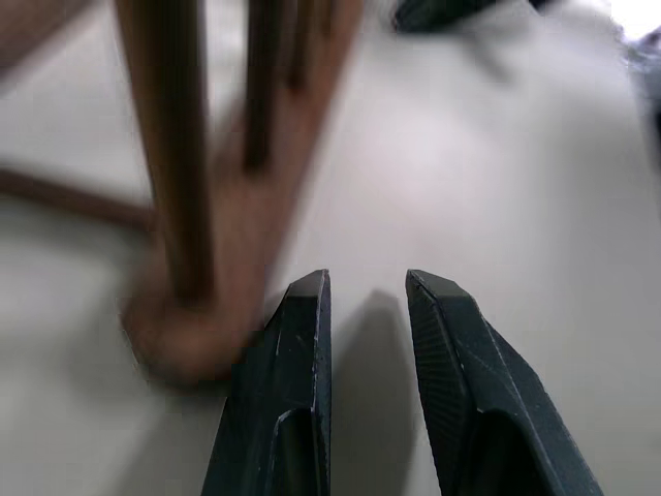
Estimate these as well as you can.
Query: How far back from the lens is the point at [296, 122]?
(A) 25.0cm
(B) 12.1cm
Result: B
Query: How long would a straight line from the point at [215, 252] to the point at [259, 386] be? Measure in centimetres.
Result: 2.5cm
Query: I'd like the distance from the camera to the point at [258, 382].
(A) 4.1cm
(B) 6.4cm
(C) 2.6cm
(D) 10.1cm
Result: B
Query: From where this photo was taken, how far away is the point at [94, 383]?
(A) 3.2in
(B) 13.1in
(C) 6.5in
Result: A
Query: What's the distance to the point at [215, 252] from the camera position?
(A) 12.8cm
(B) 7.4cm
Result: B
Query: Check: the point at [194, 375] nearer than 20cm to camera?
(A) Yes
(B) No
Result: A
